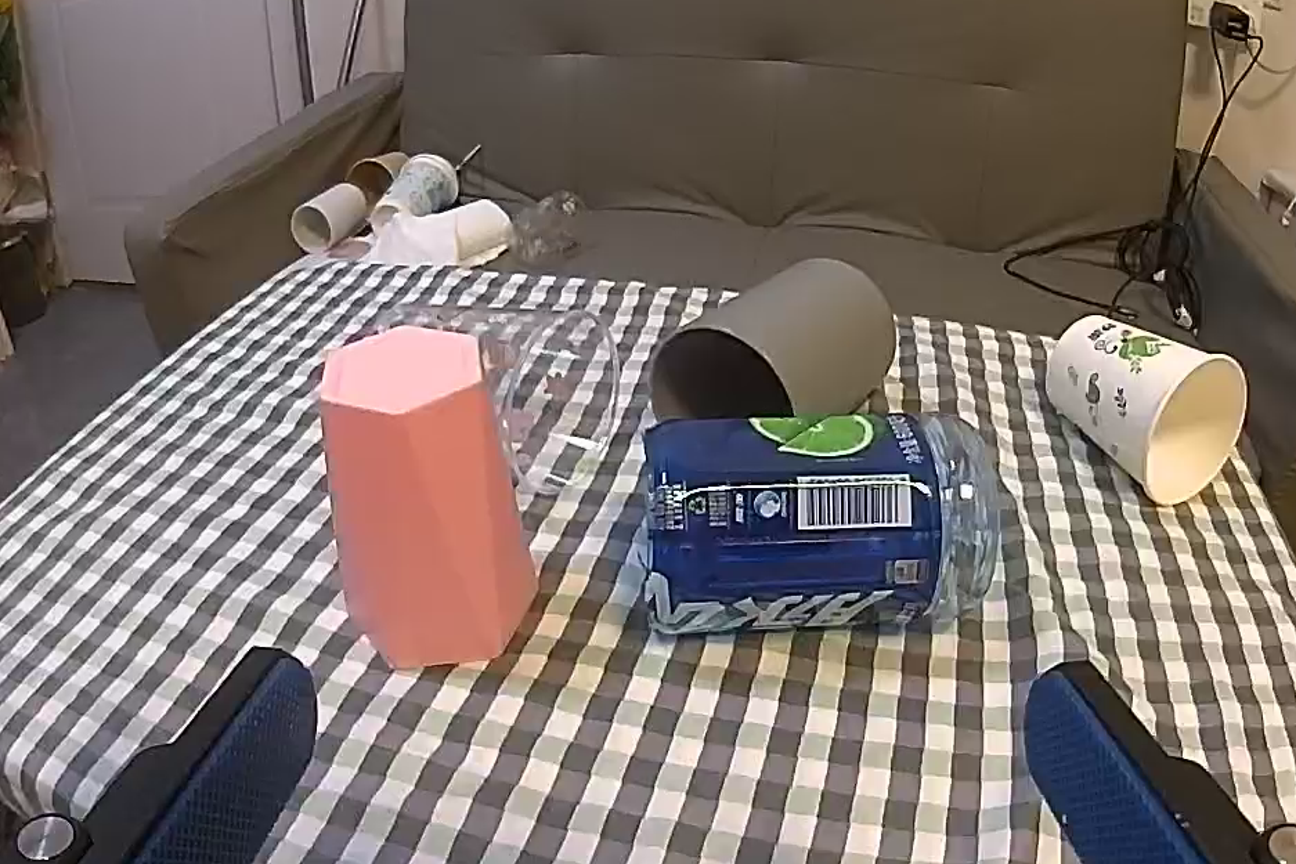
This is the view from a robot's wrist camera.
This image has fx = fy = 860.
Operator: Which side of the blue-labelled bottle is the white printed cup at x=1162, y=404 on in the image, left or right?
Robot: Right
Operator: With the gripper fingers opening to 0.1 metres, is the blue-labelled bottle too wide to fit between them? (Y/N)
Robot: N
